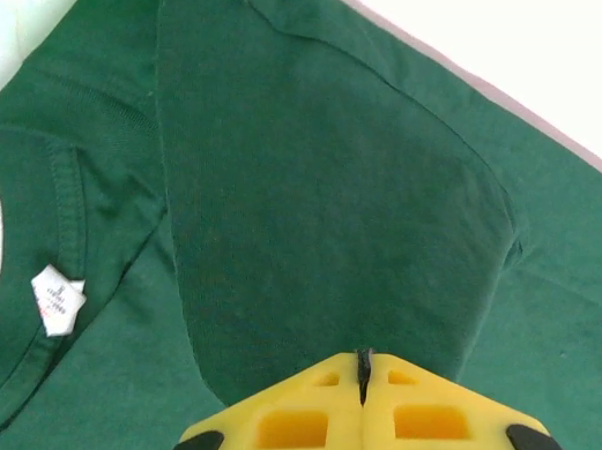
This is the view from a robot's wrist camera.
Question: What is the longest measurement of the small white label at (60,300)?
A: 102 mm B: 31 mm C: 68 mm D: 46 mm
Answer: B

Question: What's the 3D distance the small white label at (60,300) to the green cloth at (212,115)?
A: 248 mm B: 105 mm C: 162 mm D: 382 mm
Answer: B

